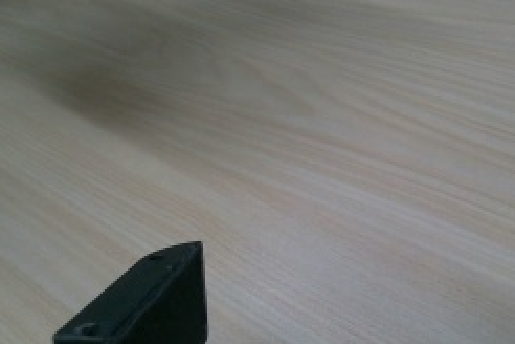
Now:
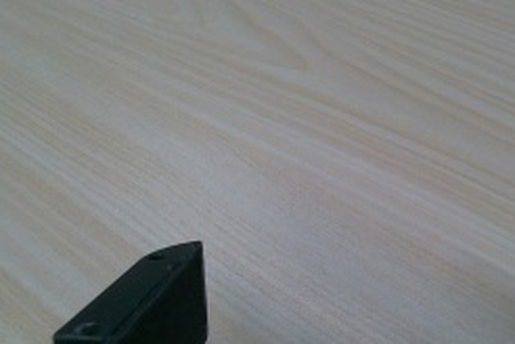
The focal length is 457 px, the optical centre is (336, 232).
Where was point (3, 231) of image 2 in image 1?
[59, 270]
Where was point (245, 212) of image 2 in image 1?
[262, 242]
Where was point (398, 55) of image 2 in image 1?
[395, 96]
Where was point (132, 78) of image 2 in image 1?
[163, 136]
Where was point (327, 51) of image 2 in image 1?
[331, 98]
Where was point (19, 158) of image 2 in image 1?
[71, 209]
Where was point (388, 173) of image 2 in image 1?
[387, 199]
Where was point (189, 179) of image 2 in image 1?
[212, 217]
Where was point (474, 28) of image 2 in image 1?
[464, 66]
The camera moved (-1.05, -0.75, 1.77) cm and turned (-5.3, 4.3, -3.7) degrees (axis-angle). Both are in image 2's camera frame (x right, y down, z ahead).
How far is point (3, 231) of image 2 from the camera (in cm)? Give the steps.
In image 1: (59, 270)
Lens distortion: small
Without the rotation = (59, 270) rotated by (5.3, -4.3, 3.7) degrees = (10, 209)
Disparity in y = 209 - 231 = -22 px
Pixels from centre = 209 - 232 = -23 px
Depth = (focal length × move down - pixels from centre × move ahead) / disparity = (457 × (-0.75) - (-23) × 1.77) / (-22) = (-342.75 - (-40.71)) / (-22) = -302.04 / (-22) = 13.7 cm
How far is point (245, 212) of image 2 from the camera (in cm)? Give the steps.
In image 1: (262, 242)
Lens distortion: small
Without the rotation = (262, 242) rotated by (5.3, -4.3, 3.7) degrees = (227, 193)
Disparity in y = 193 - 212 = -19 px
Pixels from centre = 193 - 232 = -39 px
Depth = (focal length × move down - pixels from centre × move ahead) / disparity = (457 × (-0.75) - (-39) × 1.77) / (-19) = (-342.75 - (-69.03)) / (-19) = -273.72 / (-19) = 14.4 cm
